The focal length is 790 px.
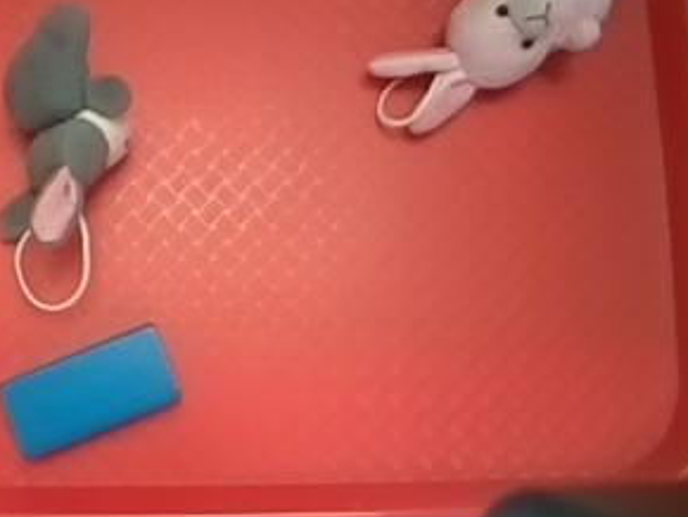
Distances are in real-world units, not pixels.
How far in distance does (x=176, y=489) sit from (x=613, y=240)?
19.7 cm

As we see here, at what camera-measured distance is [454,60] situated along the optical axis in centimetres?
31.1

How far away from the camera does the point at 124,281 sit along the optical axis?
0.288 m

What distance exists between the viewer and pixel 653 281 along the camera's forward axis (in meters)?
0.333

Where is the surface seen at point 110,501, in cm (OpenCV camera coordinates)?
(-8.2, 8.7, 26.8)

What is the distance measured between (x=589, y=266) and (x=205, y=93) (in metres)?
0.165

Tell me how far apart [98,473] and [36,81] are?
5.54 inches

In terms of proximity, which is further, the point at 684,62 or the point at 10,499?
the point at 684,62

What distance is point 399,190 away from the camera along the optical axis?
1.039ft

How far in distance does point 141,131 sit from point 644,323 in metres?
0.211

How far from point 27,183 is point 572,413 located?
0.228 meters

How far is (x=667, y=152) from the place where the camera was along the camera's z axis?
343mm

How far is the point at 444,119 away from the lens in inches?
12.37

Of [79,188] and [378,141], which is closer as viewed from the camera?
[79,188]

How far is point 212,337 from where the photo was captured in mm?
291

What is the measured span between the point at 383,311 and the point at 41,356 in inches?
5.14

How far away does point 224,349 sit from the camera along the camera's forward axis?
0.291 m

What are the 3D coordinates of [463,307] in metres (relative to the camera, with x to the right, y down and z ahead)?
(0.046, 0.019, 0.314)

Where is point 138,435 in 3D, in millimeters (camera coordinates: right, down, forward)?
(-74, 65, 279)

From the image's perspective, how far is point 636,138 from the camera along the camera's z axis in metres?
0.342
